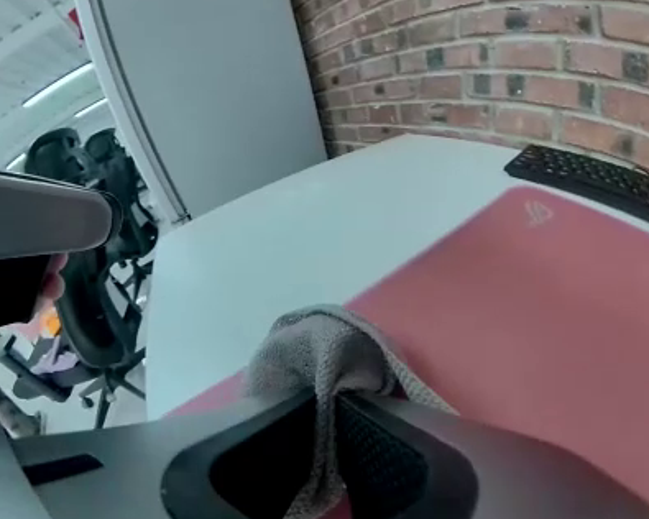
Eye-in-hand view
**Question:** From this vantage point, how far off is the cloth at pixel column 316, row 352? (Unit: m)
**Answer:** 0.110 m

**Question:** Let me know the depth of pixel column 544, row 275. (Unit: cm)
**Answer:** 14.9 cm

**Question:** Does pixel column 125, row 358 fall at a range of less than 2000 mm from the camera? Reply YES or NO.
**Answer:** YES

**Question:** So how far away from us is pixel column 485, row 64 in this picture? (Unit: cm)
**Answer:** 33.0 cm

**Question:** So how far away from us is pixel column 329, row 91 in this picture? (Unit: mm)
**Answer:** 727 mm

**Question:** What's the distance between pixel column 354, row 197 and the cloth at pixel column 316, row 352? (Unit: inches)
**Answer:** 9.8 in

